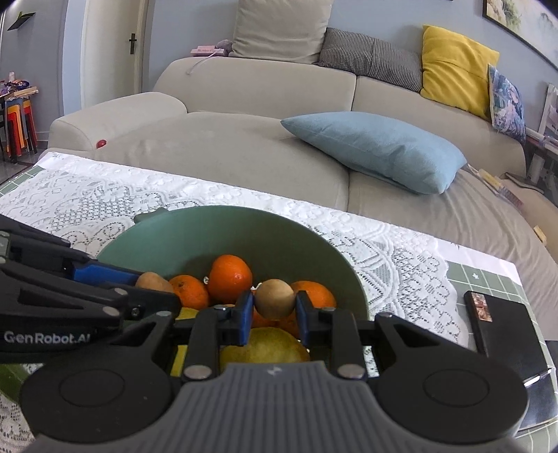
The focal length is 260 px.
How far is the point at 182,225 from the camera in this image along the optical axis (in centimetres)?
22.7

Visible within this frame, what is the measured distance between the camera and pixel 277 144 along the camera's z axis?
64.6 centimetres

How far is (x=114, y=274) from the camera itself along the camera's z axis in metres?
0.14

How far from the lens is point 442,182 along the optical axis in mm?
450

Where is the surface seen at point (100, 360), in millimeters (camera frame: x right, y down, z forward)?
(-46, 33, 51)

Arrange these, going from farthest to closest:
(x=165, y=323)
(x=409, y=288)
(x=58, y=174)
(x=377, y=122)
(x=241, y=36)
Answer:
1. (x=241, y=36)
2. (x=377, y=122)
3. (x=58, y=174)
4. (x=409, y=288)
5. (x=165, y=323)

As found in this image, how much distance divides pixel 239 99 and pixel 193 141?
0.55 metres

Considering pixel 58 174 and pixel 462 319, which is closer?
pixel 462 319

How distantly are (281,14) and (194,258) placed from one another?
1226 mm

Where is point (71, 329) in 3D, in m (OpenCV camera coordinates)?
(-0.066, 0.030, 0.061)

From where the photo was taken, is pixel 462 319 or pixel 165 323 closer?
pixel 165 323

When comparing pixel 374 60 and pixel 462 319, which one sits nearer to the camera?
pixel 462 319

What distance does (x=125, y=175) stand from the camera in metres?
0.46

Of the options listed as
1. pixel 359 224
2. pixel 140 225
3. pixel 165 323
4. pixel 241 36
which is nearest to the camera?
pixel 165 323

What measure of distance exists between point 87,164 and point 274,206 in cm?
48.0

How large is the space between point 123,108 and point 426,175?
1.02m

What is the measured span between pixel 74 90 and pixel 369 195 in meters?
2.49

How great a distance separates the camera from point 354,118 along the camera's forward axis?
60.6 centimetres

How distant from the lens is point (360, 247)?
354 millimetres

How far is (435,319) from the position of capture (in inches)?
10.08

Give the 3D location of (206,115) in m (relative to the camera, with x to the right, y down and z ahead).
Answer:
(-0.263, -0.453, 0.897)

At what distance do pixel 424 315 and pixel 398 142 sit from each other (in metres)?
0.40

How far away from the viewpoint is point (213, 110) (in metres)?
1.08
